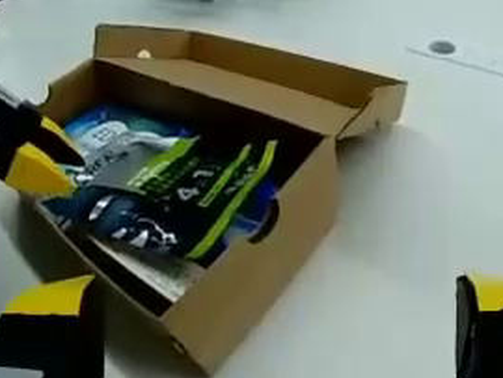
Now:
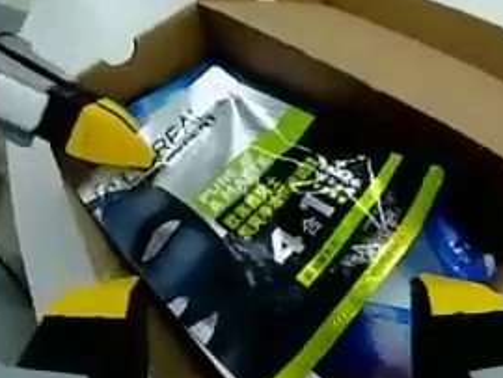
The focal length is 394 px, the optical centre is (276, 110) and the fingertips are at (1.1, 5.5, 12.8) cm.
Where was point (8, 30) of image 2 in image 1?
out of view
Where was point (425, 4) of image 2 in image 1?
[262, 51]
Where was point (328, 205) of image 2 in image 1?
[202, 179]
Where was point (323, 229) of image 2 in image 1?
[200, 194]
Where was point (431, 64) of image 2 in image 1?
[264, 88]
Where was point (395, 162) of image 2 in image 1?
[247, 150]
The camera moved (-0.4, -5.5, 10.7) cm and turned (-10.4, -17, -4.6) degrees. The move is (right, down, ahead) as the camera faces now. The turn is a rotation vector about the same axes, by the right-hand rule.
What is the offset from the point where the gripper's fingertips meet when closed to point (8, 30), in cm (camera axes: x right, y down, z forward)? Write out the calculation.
Same point in image 1: out of view, so can't triangulate
Estimated depth ≈ 20.2 cm
Right of the camera ≈ -16.8 cm
Down from the camera ≈ -5.0 cm
From the fingertips = (right, down, depth) − fingertips = (-16.8, -5.0, 20.2) − (1.1, 5.5, 12.8) = (-17.9, -10.5, 7.4) cm
Is that point where the fingertips would close? no
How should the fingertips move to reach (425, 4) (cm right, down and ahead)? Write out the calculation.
Same point in image 1: (262, 51)
Lens distortion: too large to triangulate
Estimated depth ≈ 31.2 cm
Right of the camera ≈ 12.8 cm
Down from the camera ≈ -9.1 cm
From the fingertips = (right, down, depth) − fingertips = (12.8, -9.1, 31.2) − (1.1, 5.5, 12.8) = (11.7, -14.6, 18.4) cm
Is that point where the fingertips would close? no
